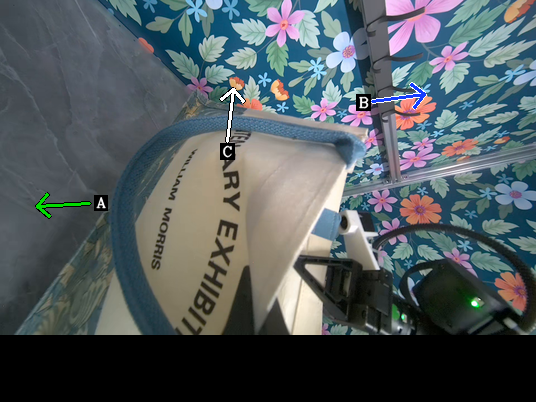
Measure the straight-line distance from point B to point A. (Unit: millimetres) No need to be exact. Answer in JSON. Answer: {"answer_mm": 772}
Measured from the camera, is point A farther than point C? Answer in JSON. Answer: {"answer": false}
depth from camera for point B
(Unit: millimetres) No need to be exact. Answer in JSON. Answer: {"answer_mm": 489}
